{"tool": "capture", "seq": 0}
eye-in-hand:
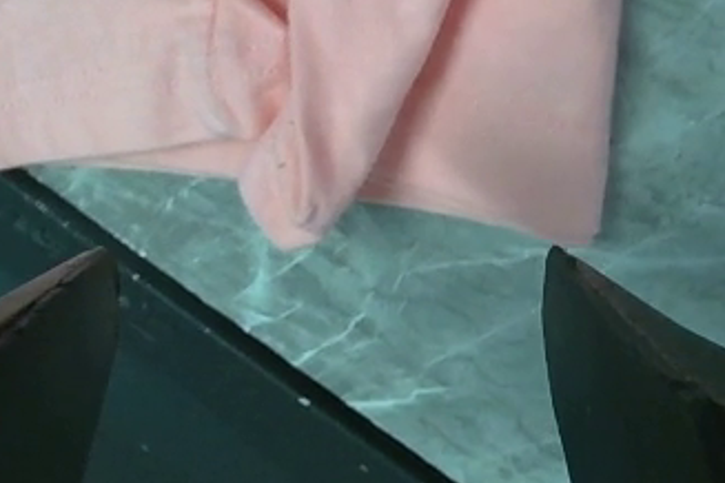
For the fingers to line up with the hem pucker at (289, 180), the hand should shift 1 cm left.
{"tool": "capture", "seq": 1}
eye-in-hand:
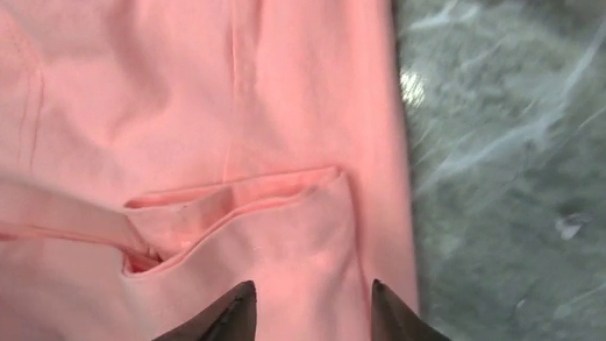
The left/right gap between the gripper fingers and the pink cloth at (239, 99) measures 3 cm left.
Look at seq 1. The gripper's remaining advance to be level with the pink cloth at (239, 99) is 8 cm.
